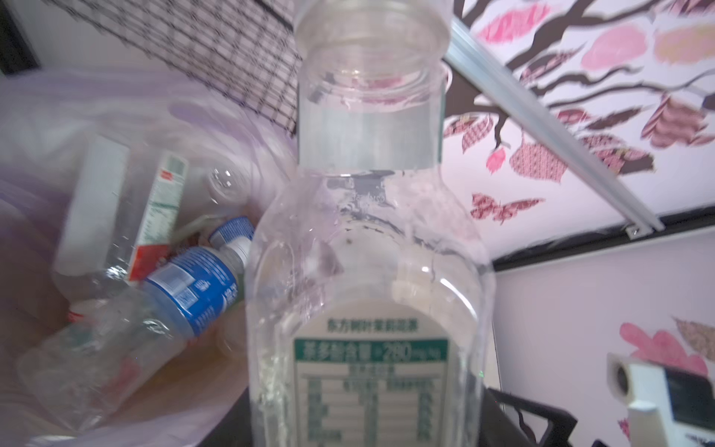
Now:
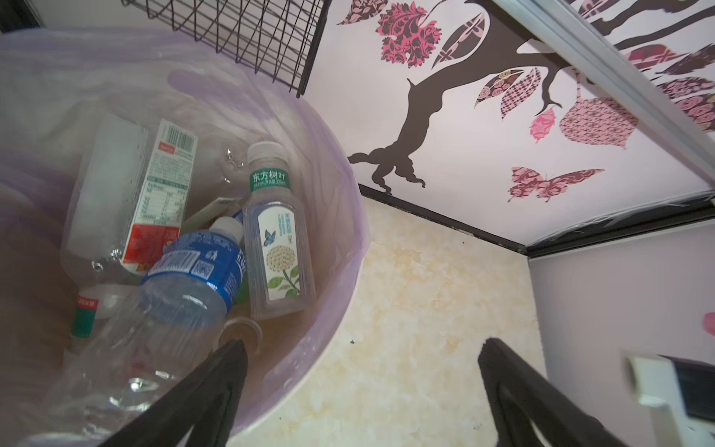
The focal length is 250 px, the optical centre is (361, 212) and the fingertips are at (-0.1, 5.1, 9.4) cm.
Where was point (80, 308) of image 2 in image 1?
[69, 321]
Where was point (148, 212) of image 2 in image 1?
[149, 234]
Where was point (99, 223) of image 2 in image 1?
[92, 242]
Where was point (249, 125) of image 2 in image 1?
[240, 150]
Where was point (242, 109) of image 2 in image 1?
[237, 137]
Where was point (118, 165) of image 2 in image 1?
[110, 186]
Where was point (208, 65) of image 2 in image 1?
[209, 99]
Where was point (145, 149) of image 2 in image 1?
[144, 174]
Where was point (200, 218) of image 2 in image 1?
[184, 233]
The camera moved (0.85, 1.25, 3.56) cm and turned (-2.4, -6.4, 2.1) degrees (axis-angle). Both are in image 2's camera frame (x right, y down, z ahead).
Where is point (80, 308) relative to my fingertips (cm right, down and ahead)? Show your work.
Same point in image 1: (69, 321)
Lens distortion: small
With the camera's turn undone = (69, 321) rotated by (2.4, 6.4, -2.1) degrees = (135, 307)
Parallax in x = 135 - 80 = 55 px
Pixels from centre = 135 - 361 = -226 px
Depth = (focal length · move right - pixels from centre · move ahead) / parallax = (250 · 0.85 - (-226) · 3.56) / 55 = (212.5 - (-804.56)) / 55 = 1017.06 / 55 = 18.5 cm
Right of the camera ≈ -20.8 cm
Down from the camera ≈ 6.6 cm
From the fingertips = (right, down, depth) - fingertips = (-20.8, 6.6, 18.5) - (-0.1, 5.1, 9.4) = (-20.7, 1.5, 9.1) cm
Between the fingers? no
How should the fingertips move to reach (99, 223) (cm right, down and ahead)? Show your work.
Same point in image 1: (92, 242)
Lens distortion: small
With the camera's turn undone = (92, 242) rotated by (2.4, 6.4, -2.1) degrees = (148, 237)
Parallax in x = 148 - 99 = 49 px
Pixels from centre = 148 - 361 = -213 px
Depth = (focal length · move right - pixels from centre · move ahead) / parallax = (250 · 0.85 - (-213) · 3.56) / 49 = (212.5 - (-758.28)) / 49 = 970.78 / 49 = 19.8 cm
Right of the camera = (x - centre x) · depth / focal length = (99 - 361) · 19.8 / 250 = -20.8 cm
Down from the camera = (y - centre y) · depth / focal length = (223 - 212) · 19.8 / 250 = 0.9 cm
From the fingertips = (right, down, depth) - fingertips = (-20.8, 0.9, 19.8) - (-0.1, 5.1, 9.4) = (-20.7, -4.2, 10.4) cm
Between the fingers? no
